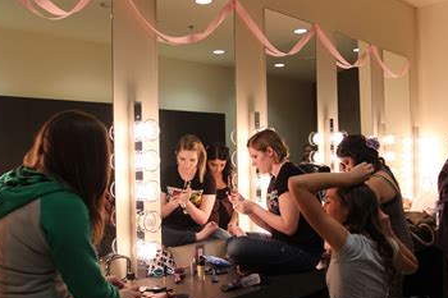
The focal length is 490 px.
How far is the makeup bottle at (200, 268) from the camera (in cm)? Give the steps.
Edge pixels: (200, 255), (200, 278)
Real size: about 10.2 cm
Size in the image = 278 - 255 = 23 px
Depth = focal length * real size / size in the image = 490 * 10.2 / 23 = 217.3 cm
